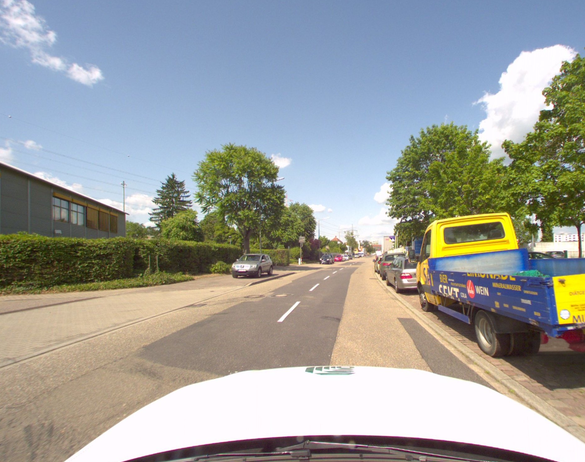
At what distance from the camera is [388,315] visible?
24.0 feet

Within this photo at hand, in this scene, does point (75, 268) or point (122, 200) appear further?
point (122, 200)

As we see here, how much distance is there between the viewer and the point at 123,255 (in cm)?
1587

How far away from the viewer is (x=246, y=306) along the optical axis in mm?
9446

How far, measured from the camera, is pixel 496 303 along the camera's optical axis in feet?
11.5

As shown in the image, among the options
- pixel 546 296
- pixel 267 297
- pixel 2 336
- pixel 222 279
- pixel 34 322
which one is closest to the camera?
pixel 546 296

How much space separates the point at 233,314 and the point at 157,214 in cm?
6833

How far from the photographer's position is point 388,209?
2889cm

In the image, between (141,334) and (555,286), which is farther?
(141,334)

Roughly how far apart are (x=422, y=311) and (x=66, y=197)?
3143 cm

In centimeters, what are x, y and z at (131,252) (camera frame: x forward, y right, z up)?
(1602, -789, -112)

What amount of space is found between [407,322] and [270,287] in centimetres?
925

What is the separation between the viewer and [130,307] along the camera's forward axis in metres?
9.93

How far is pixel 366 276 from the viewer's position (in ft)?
68.8

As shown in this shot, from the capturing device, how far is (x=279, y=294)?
11986mm

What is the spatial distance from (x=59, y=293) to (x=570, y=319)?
16.5m

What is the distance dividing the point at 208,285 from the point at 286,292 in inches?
199

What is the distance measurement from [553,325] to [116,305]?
11.2m

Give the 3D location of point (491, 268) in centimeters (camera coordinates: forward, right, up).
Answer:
(621, 445, -81)

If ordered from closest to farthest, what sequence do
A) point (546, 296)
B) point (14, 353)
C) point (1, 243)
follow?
point (546, 296) → point (14, 353) → point (1, 243)

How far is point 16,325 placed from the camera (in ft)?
24.9

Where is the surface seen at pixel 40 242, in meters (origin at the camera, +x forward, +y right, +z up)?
(14.00, -10.48, -0.51)

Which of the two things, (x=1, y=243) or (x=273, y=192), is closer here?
(x=1, y=243)
